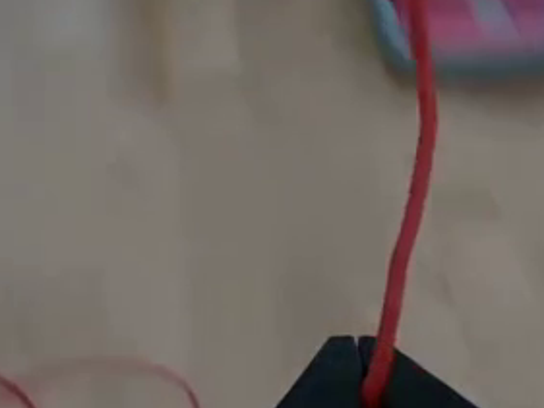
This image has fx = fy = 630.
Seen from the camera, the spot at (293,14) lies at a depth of 41 centimeters.
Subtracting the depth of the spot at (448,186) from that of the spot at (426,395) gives -26 centimeters.
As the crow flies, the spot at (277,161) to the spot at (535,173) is 14 centimeters.
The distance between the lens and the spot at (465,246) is 32 centimeters.
